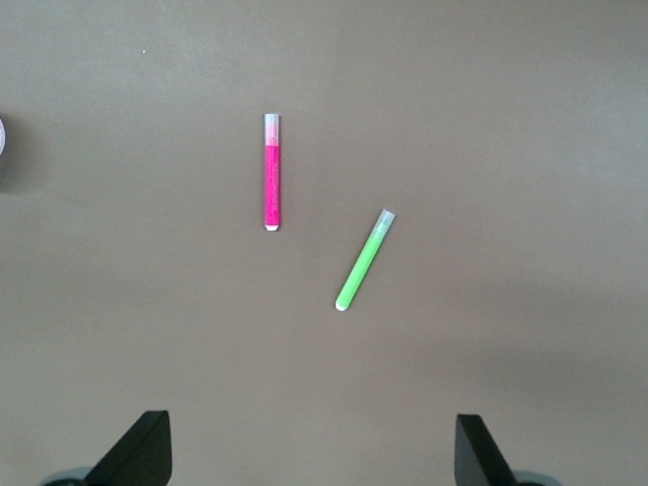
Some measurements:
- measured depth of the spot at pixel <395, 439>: 0.622m
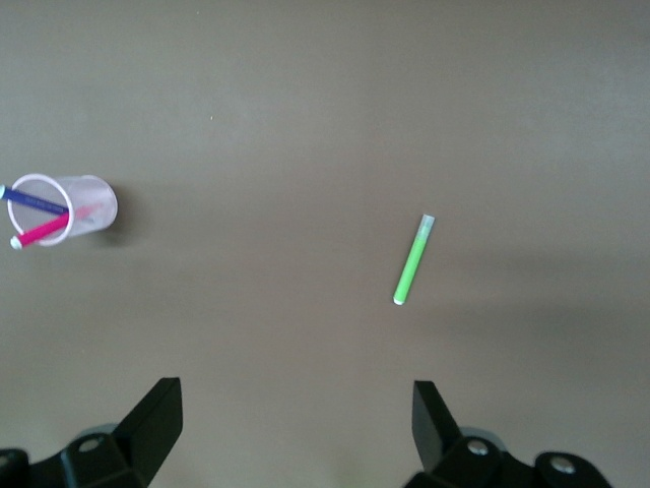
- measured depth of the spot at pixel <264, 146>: 0.544m
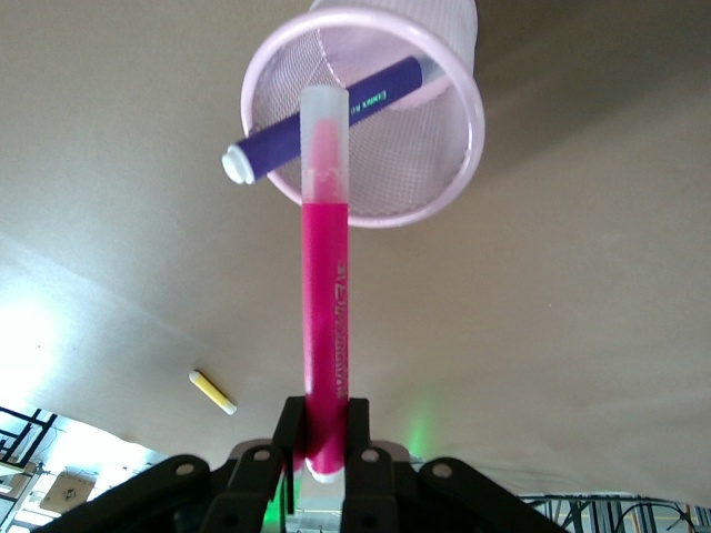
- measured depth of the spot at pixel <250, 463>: 0.114m
